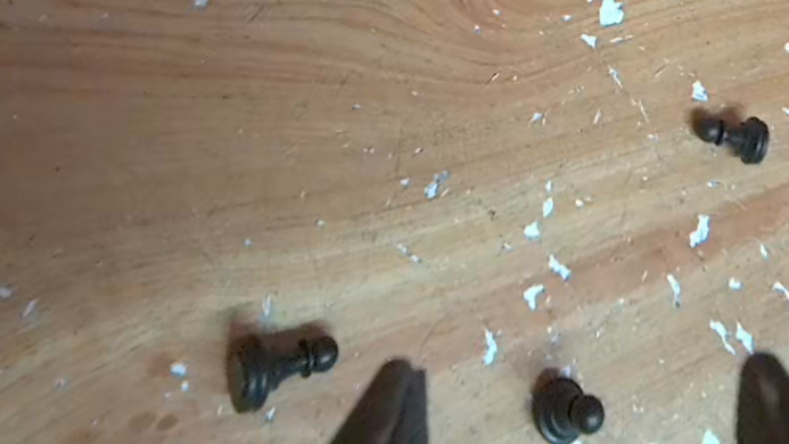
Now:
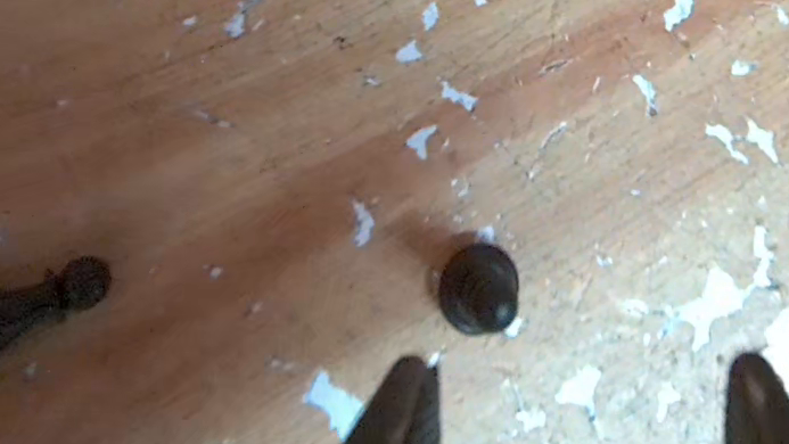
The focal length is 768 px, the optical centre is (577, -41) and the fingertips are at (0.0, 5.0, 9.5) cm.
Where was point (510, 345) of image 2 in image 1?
out of view
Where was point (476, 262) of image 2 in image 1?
[557, 391]
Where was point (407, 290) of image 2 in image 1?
[511, 404]
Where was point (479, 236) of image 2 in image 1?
[561, 372]
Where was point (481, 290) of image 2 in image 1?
[569, 408]
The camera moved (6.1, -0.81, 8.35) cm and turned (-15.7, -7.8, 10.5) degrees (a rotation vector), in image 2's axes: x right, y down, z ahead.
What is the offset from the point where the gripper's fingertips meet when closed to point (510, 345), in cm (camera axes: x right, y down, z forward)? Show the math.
Match in image 1: out of view, so can't triangulate
Depth: about 15.3 cm
Right of the camera: about -1.3 cm
Down from the camera: about 7.2 cm
From the fingertips = (right, down, depth) - fingertips = (-1.3, 7.2, 15.3) - (0.0, 5.0, 9.5) = (-1.3, 2.2, 5.8) cm
Between the fingers? no
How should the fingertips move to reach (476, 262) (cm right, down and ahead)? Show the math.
Match in image 1: (557, 391)
Lens distortion: small
Without the rotation = (557, 391) rotated by (15.7, 7.8, -10.5) degrees = (712, 137)
Parallax in x = 712 - 476 = 236 px
Pixels from centre = 712 - 577 = 135 px
Depth = (focal length * move right - pixels from centre * move ahead) / parallax = (768 * 6.1 - 135 * 8.35) / 236 = (4684.8 - 1127.25) / 236 = 3557.55 / 236 = 15.1 cm
Right of the camera: about -2.0 cm
Down from the camera: about 5.6 cm
From the fingertips = (right, down, depth) - fingertips = (-2.0, 5.6, 15.1) - (0.0, 5.0, 9.5) = (-2.0, 0.6, 5.6) cm
Between the fingers? no
